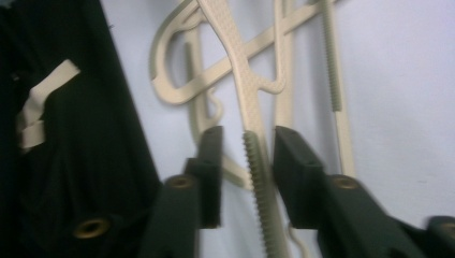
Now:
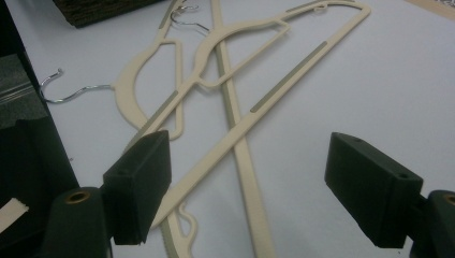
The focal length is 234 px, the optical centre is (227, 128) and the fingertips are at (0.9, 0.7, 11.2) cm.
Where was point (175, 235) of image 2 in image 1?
[200, 116]
